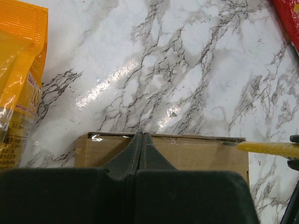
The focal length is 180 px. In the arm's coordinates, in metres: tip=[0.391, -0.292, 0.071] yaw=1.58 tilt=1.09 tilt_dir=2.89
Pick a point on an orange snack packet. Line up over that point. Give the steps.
Orange snack packet: at (19, 70)
Where the gripper would land: (122, 138)
Gap right in the picture: about -0.085 m
Gap up in the picture: about 0.038 m
Picture right, in the arm's axes = (cos(yaw), sin(yaw)) = (cos(1.58), sin(1.58)) = (-0.009, 1.000)
Picture up, in the arm's axes = (-sin(yaw), cos(yaw)) = (-1.000, -0.009)
Move = gap right * picture right + gap up * picture up = -0.085 * (-0.009, 1.000) + 0.038 * (-1.000, -0.009) = (-0.037, -0.085) m
Goal = tip + move = (0.391, -0.292) + (-0.037, -0.085) = (0.354, -0.377) m
Distance to move = sqrt((-0.037)^2 + (-0.085)^2) = 0.093 m
Already lined up (within 0.02 m)? 0.093 >= 0.02, so no
